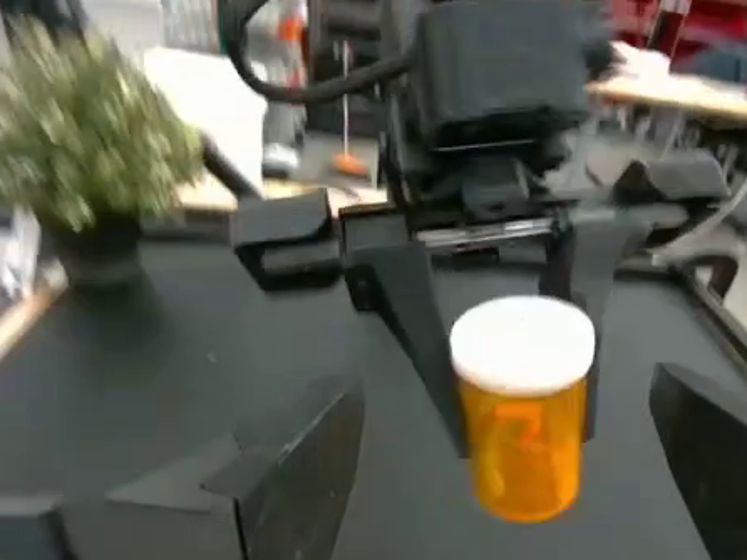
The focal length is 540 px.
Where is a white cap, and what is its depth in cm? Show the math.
Location: (521, 339)
Edges: (451, 345), (593, 345)
Size in the image = 593 - 451 = 142 px
Actual size ≈ 4.2 cm
Distance = focal length * actual size / size in the image = 540 * 4.2 / 142 = 16.0 cm
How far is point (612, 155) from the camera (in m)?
3.873
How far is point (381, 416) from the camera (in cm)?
43.9
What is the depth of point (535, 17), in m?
0.150
